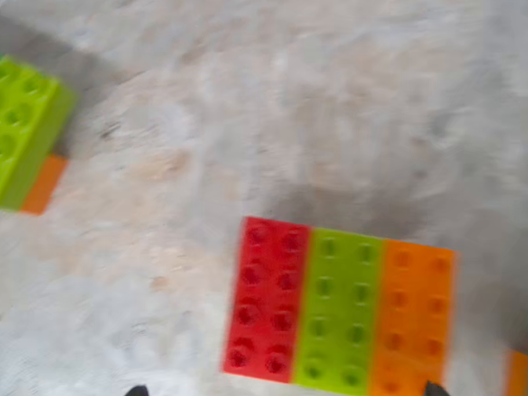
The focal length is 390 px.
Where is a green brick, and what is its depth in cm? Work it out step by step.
Position in the image: (345, 256)
Edge pixels: (301, 307), (374, 316)
Apparent size = √((374 − 301)² + (316 − 307)²) = 74 px
True size ≈ 3.1 cm
Distance = focal length × true size / apparent size = 390 × 3.1 / 74 = 16.3 cm
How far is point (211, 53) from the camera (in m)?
0.24
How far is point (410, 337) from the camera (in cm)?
16.5
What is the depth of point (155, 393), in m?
0.20
